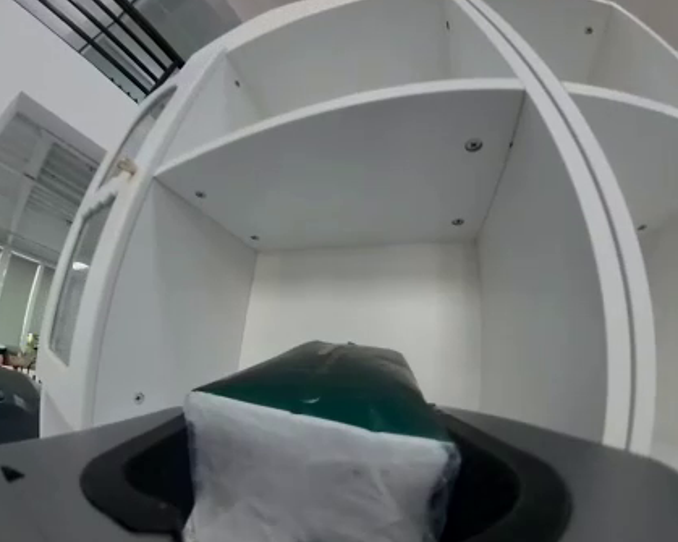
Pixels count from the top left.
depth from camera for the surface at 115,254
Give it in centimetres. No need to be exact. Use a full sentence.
The surface at 115,254 is at a depth of 20 centimetres.
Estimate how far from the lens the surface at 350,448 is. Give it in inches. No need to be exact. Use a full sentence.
In camera coordinates, the surface at 350,448 has a depth of 2 inches.
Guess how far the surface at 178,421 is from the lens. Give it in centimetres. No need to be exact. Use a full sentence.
Looking through the camera, the surface at 178,421 is about 6 centimetres away.
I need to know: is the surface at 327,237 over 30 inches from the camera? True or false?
false
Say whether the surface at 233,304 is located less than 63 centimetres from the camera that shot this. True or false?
true
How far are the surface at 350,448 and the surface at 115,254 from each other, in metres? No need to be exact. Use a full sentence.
Measured point to point, the surface at 350,448 and the surface at 115,254 are 0.29 metres apart.
